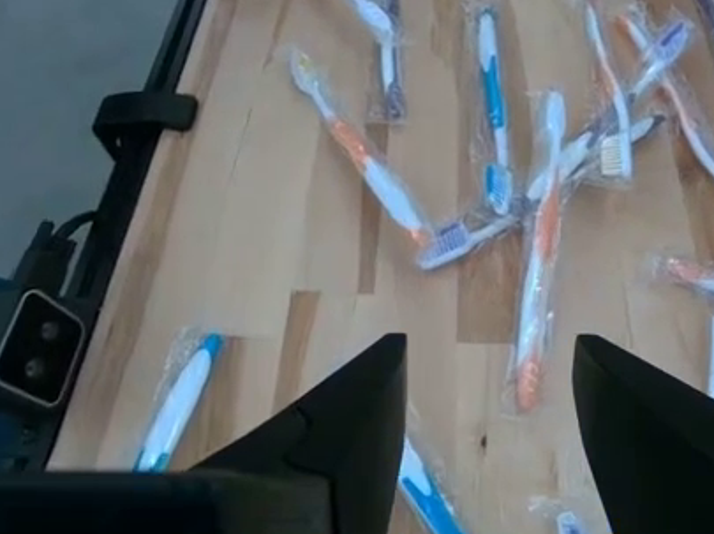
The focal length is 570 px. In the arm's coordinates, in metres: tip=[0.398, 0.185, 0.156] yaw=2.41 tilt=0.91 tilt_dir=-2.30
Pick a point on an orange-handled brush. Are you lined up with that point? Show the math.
Orange-handled brush: at (538, 275)
Going straight down, the gripper lands at: (461, 501)
Error right in the picture ≈ 0.041 m
Error up in the picture ≈ 0.105 m
Picture right, in the arm's axes = (cos(yaw), sin(yaw)) = (cos(2.41), sin(2.41)) = (-0.744, 0.668)
Picture up, in the arm's axes = (-sin(yaw), cos(yaw)) = (-0.668, -0.744)
Move = error right × picture right + error up × picture up = 0.041 × (-0.744, 0.668) + 0.105 × (-0.668, -0.744) = (-0.101, -0.051) m
New position = tip + move = (0.398, 0.185) + (-0.101, -0.051) = (0.297, 0.134) m
Distance to move = √((-0.101)² + (-0.051)²) = 0.113 m
Lined up (within 0.02 m)? 0.113 ≥ 0.02, so no
